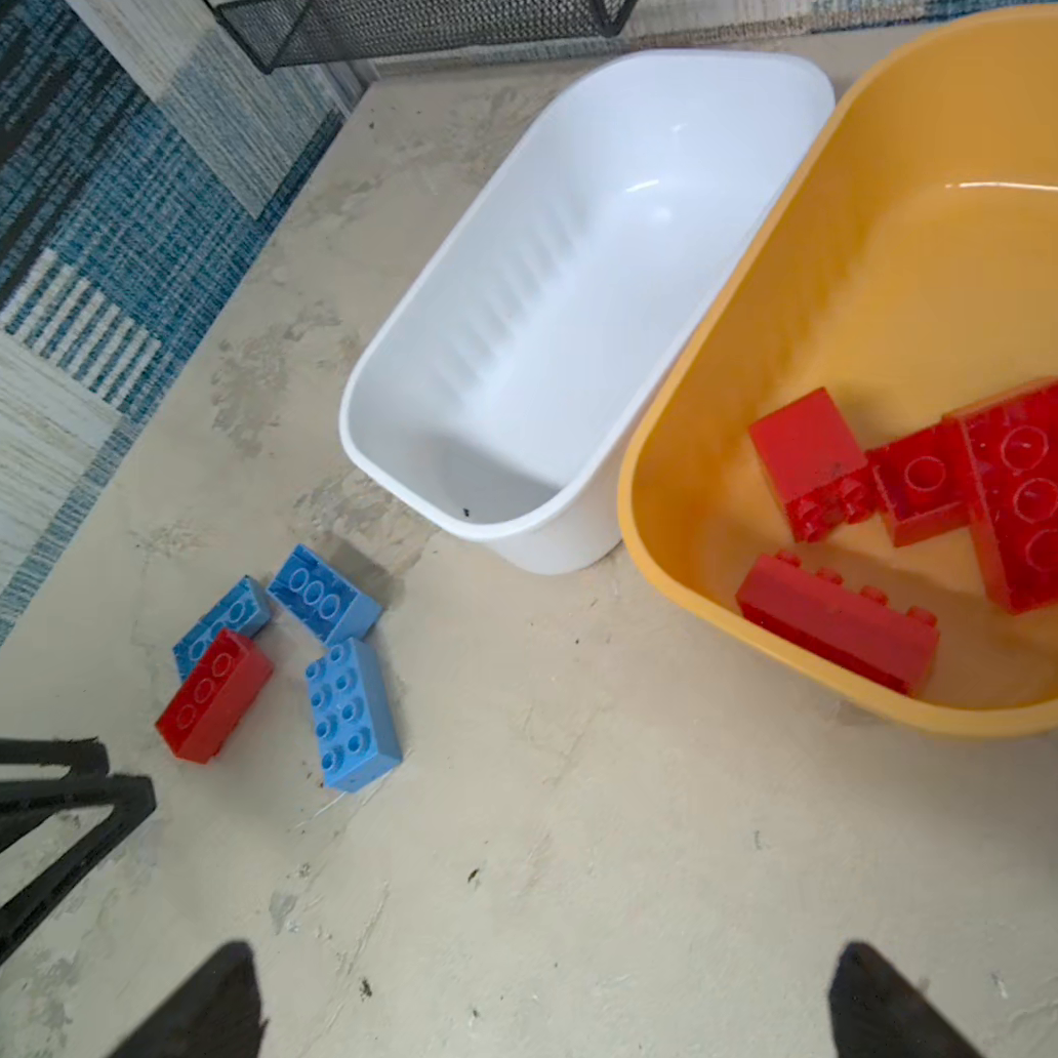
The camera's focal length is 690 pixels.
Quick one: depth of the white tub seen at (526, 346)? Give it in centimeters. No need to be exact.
~40 cm
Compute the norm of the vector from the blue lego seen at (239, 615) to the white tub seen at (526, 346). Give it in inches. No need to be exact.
~9 in
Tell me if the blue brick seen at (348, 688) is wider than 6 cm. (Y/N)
N
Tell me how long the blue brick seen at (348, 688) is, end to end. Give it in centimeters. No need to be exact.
~7 cm
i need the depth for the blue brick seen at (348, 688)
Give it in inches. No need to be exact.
~13 in
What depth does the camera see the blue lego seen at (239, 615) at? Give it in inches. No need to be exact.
~16 in
